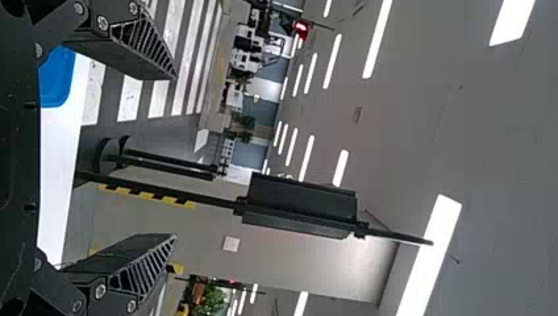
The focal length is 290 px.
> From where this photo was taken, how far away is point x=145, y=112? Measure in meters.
2.95 m
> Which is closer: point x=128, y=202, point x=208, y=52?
point x=128, y=202
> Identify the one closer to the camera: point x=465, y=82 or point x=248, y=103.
point x=465, y=82
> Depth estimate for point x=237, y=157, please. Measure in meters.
9.42 m
